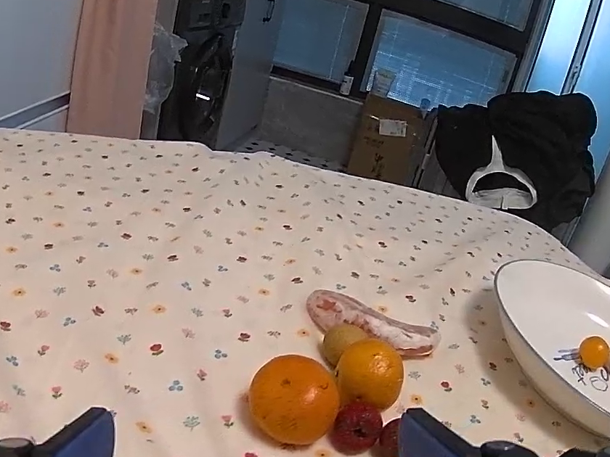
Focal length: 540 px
true width of the small round orange citrus fruit at pixel (x=294, y=400) = 4 cm
depth reading for the small round orange citrus fruit at pixel (x=294, y=400) = 24 cm
